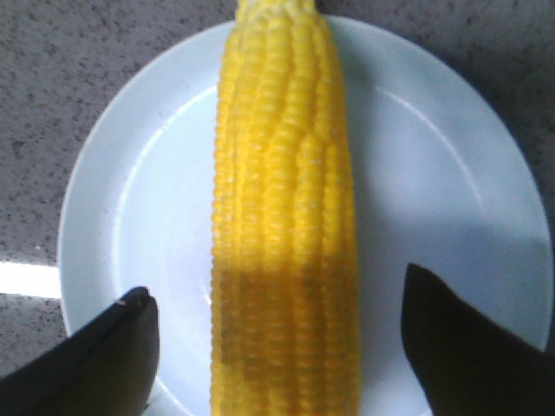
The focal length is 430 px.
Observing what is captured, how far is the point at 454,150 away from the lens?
0.14 meters

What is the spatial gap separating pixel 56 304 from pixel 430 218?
0.17m

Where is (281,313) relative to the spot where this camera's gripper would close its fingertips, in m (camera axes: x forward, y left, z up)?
(0.009, 0.001, -0.002)

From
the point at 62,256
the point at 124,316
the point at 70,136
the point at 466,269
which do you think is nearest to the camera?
the point at 124,316

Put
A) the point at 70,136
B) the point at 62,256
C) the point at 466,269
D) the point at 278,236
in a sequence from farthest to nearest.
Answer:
1. the point at 70,136
2. the point at 62,256
3. the point at 466,269
4. the point at 278,236

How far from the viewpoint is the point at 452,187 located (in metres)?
0.15

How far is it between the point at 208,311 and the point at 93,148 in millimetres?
84

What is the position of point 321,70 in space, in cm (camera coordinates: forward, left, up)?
(12.8, -1.4, 3.8)

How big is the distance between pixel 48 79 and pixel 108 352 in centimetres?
17.3

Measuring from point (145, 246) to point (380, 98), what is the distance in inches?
4.60

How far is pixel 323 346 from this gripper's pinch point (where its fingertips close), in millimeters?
19

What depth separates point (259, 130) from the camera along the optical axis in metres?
0.13

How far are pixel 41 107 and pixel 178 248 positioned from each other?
10.3cm

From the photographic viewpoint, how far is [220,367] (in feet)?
0.44

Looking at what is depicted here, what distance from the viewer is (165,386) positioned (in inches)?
7.08

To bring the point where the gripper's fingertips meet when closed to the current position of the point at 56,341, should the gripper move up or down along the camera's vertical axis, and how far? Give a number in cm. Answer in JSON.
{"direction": "down", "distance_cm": 3.7}

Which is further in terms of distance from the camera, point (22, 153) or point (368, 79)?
point (22, 153)

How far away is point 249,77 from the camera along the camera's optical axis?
5.06 inches

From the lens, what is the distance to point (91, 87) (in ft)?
0.67

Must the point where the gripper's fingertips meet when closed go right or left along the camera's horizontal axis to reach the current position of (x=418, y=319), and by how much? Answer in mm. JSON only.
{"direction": "right", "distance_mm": 33}

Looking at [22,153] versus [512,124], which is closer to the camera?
[512,124]

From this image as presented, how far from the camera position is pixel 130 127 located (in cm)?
18.1

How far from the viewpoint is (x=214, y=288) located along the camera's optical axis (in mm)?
140

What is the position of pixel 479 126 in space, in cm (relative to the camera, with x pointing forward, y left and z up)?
(13.6, -6.5, 2.3)

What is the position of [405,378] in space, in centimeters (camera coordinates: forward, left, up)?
(15.6, -4.7, -6.5)

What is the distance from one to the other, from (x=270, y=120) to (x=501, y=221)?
0.269ft

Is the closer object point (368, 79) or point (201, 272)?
point (368, 79)
